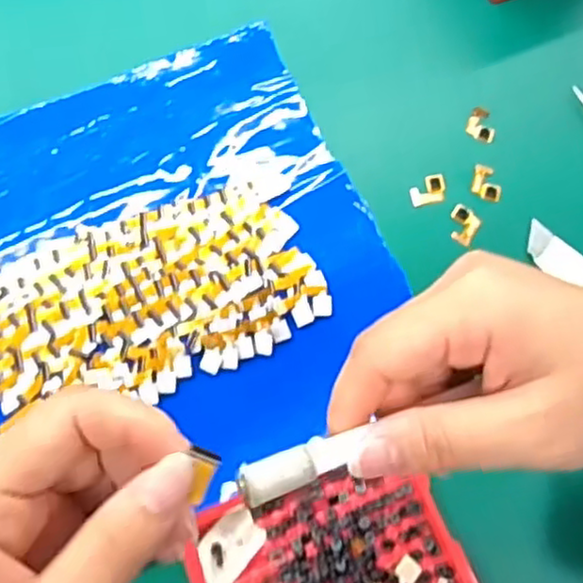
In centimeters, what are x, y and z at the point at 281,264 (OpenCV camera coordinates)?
(-0.5, -1.5, 32.7)

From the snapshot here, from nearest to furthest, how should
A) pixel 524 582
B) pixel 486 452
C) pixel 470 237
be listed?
pixel 486 452, pixel 524 582, pixel 470 237

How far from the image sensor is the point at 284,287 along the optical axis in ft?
1.062

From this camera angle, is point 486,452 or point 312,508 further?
point 312,508

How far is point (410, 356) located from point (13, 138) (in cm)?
25.9

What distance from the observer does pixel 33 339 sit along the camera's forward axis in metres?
0.325

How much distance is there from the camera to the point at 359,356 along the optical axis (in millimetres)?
217

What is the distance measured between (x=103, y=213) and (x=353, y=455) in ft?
0.643

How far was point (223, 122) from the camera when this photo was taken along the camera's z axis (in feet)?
1.156

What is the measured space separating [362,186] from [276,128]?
0.183ft

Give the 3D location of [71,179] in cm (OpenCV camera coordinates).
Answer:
(-11.4, -6.0, 35.4)

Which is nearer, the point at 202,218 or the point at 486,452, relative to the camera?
the point at 486,452

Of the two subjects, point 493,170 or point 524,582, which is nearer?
point 524,582

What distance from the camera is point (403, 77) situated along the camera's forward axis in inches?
14.37

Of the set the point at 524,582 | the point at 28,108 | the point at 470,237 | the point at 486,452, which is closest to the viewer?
the point at 486,452

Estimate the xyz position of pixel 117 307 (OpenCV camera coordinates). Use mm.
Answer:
(-81, 5, 326)

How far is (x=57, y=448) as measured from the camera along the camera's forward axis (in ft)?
0.639

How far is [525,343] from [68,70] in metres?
0.310

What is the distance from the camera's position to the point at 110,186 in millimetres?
352

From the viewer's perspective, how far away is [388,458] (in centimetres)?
20.7

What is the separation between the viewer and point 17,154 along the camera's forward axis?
14.07 inches

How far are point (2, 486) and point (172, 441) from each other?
0.044 metres

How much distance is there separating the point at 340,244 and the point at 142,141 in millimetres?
121
